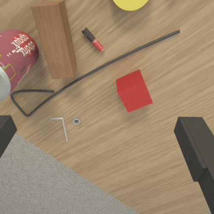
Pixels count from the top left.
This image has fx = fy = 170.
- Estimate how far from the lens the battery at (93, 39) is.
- 0.284 m
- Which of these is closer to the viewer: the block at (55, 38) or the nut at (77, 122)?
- the block
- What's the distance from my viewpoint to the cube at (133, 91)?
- 0.299 m
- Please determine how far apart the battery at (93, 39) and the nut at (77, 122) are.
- 0.190 m
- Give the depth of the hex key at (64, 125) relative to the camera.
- 0.405 m
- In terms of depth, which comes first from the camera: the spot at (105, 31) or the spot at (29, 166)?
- the spot at (105, 31)
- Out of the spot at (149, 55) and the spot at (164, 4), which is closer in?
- the spot at (164, 4)
